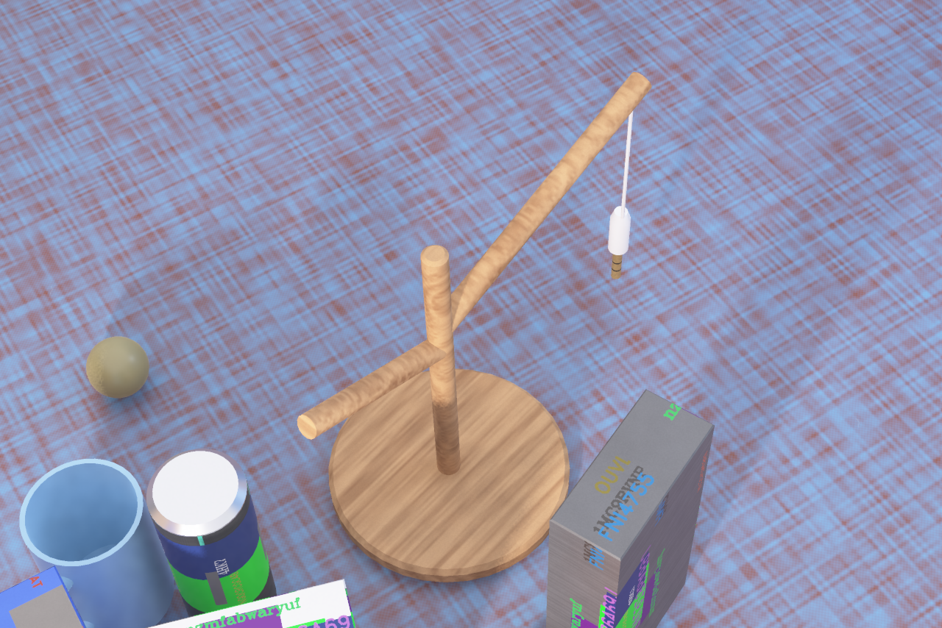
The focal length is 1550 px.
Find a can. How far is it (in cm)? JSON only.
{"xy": [209, 531], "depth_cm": 80.2}
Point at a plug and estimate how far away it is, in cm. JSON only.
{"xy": [618, 239], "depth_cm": 97.6}
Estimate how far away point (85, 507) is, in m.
0.903
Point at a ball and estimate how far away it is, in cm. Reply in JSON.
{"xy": [117, 367], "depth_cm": 98.2}
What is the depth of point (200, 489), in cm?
81.3
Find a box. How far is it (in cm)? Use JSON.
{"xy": [630, 522], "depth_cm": 74.9}
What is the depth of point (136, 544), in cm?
84.9
